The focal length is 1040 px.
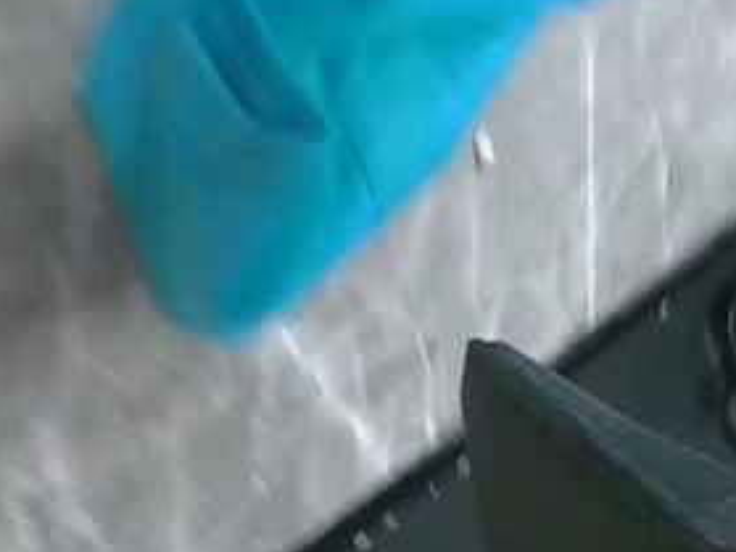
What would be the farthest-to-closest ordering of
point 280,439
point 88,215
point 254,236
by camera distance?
point 280,439 > point 88,215 > point 254,236

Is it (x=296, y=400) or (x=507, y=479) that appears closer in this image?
(x=507, y=479)

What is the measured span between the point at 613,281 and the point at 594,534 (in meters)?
0.273

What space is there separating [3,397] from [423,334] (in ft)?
0.420

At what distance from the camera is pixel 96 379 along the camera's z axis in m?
0.255

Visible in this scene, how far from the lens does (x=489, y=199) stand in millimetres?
326

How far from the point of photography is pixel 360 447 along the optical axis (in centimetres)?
30.7

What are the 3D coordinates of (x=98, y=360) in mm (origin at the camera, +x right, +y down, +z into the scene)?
(-68, 21, 255)

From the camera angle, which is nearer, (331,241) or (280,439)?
(331,241)

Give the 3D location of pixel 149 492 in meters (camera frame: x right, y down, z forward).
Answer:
(-0.057, 0.057, 0.267)

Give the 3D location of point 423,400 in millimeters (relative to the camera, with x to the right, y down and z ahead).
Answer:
(16, 37, 319)

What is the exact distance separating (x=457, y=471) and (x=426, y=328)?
0.155ft

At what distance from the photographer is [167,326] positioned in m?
0.265

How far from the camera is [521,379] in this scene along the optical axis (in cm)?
12.7

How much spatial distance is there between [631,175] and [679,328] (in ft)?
0.197

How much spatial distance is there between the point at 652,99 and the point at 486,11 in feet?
0.464

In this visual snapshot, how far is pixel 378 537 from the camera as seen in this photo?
1.025 ft

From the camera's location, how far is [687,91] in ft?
1.231

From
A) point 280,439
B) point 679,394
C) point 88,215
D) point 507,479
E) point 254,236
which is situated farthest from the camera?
point 679,394

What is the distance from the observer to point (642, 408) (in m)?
0.376

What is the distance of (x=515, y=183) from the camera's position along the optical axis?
0.332 m

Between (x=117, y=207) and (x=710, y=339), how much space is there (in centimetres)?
23.6

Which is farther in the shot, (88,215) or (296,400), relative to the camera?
(296,400)
